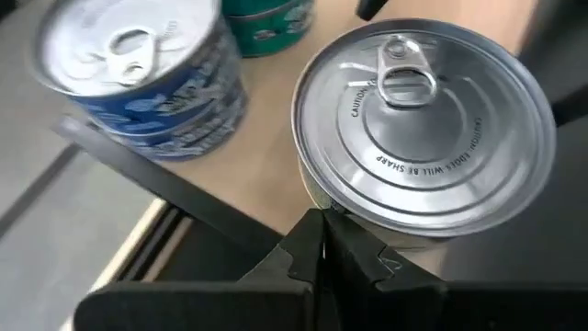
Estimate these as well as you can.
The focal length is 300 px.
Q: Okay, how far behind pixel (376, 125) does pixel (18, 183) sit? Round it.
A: 126 centimetres
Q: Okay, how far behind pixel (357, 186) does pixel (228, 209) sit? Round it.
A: 3 centimetres
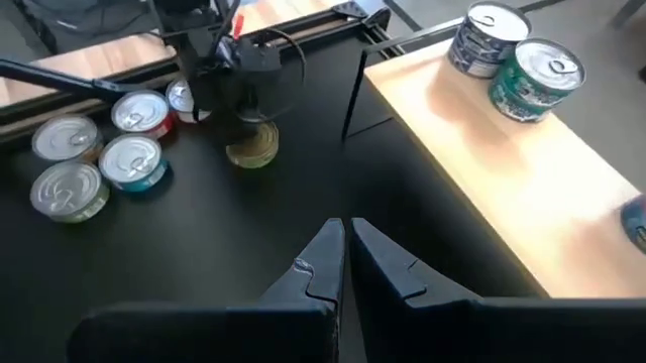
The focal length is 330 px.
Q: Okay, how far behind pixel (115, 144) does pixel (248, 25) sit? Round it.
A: 21 centimetres
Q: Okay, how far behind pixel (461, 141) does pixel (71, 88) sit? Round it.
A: 9 centimetres
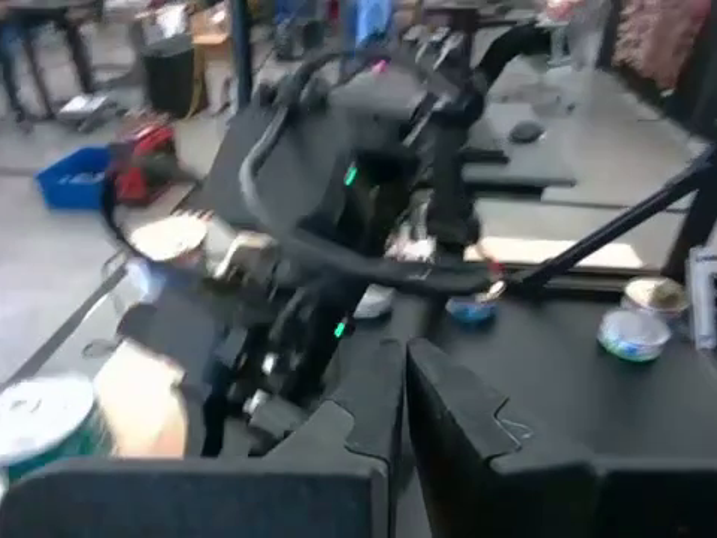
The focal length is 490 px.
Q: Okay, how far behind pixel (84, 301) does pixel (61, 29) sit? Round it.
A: 170 centimetres
